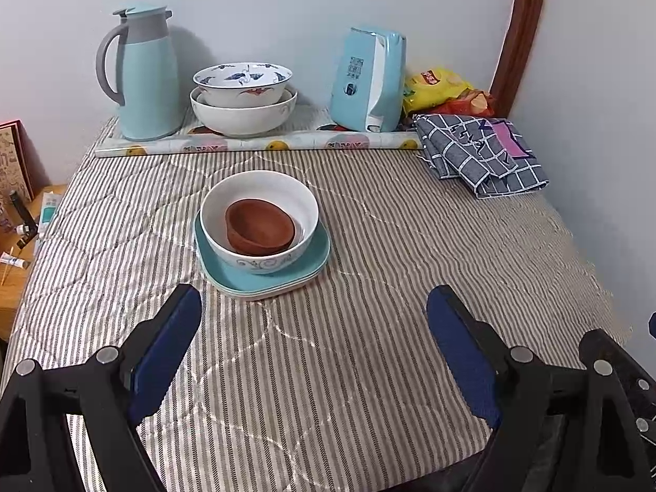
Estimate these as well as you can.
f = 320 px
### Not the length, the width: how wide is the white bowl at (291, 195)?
The estimated width of the white bowl at (291, 195) is 120 mm.

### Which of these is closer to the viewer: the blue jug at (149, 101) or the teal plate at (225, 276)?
Looking at the blue jug at (149, 101) and the teal plate at (225, 276), the camera sits closer to the teal plate.

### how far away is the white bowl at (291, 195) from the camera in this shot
Relative to the camera, the white bowl at (291, 195) sits at a depth of 360 mm.

